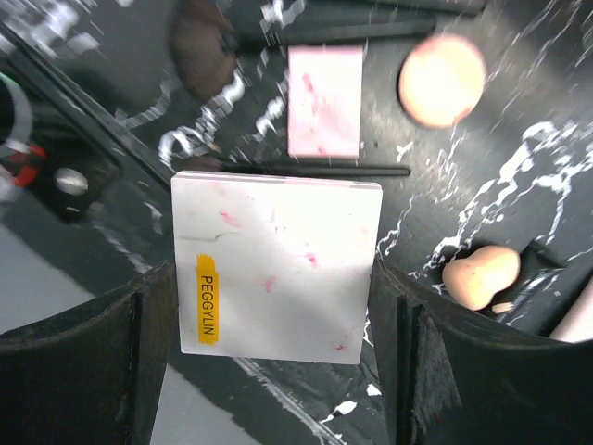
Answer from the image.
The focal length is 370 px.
The span of the pink palette at (x=326, y=74) from edge to edge is 5.1 cm.
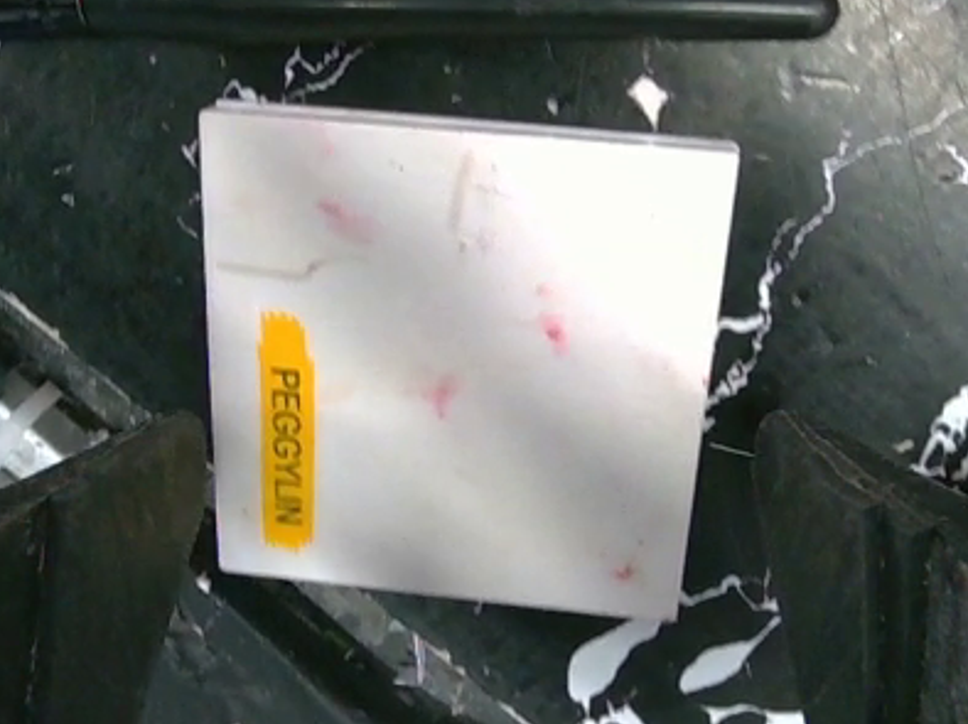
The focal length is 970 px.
The span of the pale square palette at (x=499, y=288) from edge to edge is 7.5 cm.
